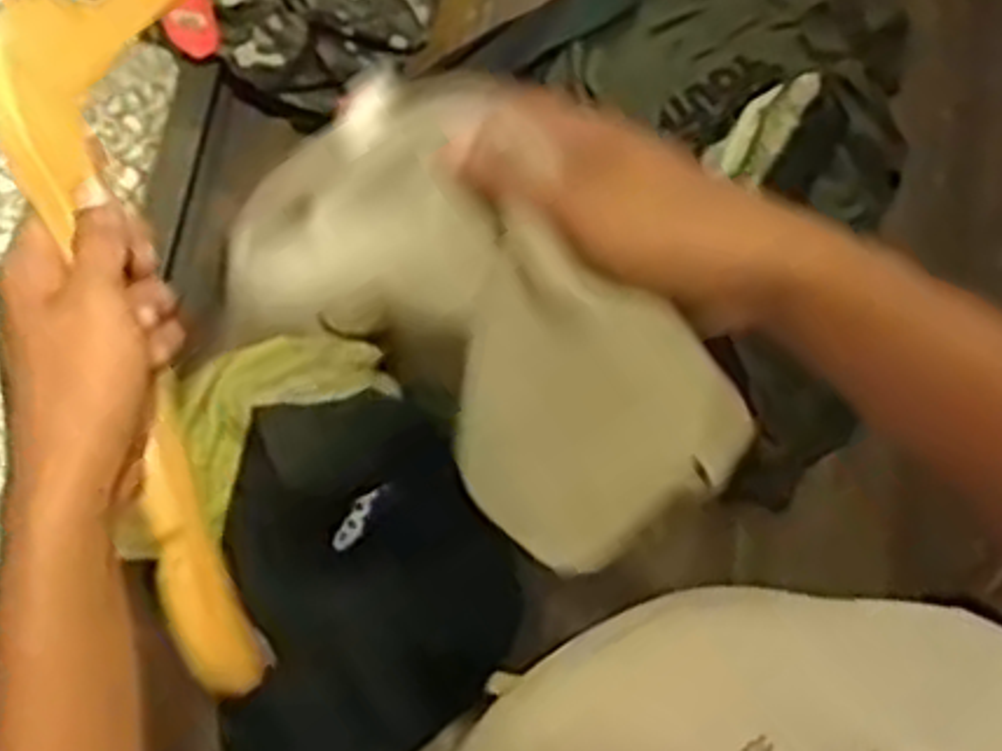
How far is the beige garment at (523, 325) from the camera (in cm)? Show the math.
Edges: (304, 143), (634, 541)
Actual span ≈ 20.7 cm
Span in the image = √((634 − 304)² + (541 − 143)²) = 517 px
Focal length ≈ 1370 px
Distance = focal length × actual span ÷ span in the image = 1370 × 20.7 ÷ 517 = 54.9 cm
